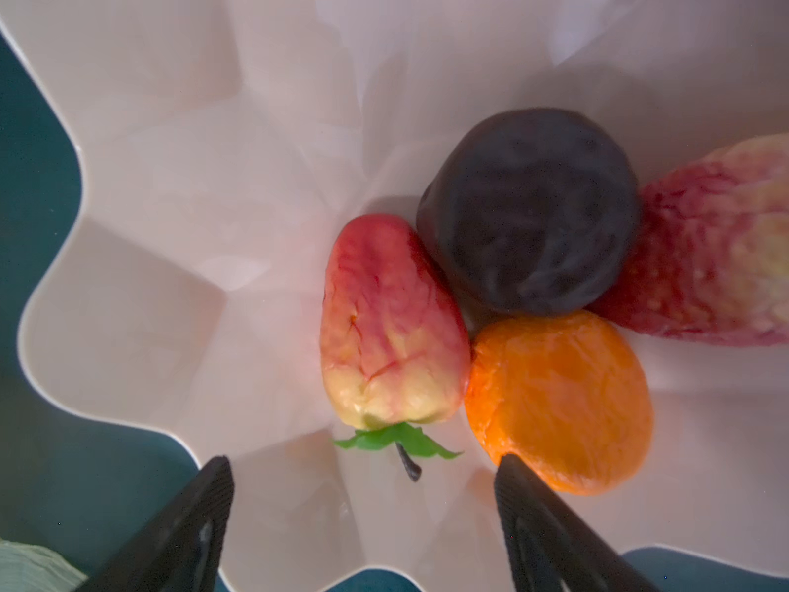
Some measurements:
[request] L/R offset to the pink dish at pixel column 161, row 265 from the tips? Reply in plain English.
[reply] 6.3 cm to the left.
[request] L/R offset to the orange at pixel column 559, row 399 from the tips? Reply in plain English.
[reply] 6.4 cm to the right.
[request] In the image, to point at the orange at pixel column 559, row 399, up or down for the end effector? Reply in plain English.
[reply] Up in the wrist-cam view.
[request] Tell me how much farther the gripper must advance to line up with the pink dish at pixel column 161, row 265. Reply in plain English.
[reply] 3.9 cm more.
[request] how far away is the orange at pixel column 559, row 399 from the camera in this shot
Reply in plain English.
[reply] I'd estimate 10.2 cm.
